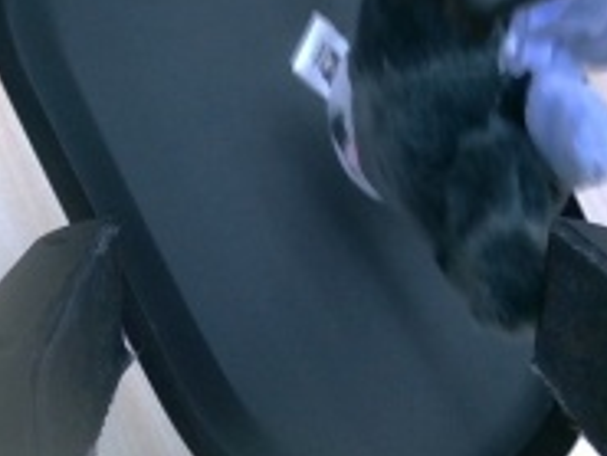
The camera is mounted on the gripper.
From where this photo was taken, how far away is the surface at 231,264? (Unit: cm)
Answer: roughly 26.6 centimetres
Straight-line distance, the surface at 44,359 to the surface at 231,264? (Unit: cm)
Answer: roughly 19.5 centimetres
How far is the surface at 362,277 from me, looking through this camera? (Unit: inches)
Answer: roughly 10.5 inches
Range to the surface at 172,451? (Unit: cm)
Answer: roughly 26.5 centimetres
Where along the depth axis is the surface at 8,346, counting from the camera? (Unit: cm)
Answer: roughly 7.2 centimetres
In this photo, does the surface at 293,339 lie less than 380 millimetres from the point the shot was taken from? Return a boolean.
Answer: true
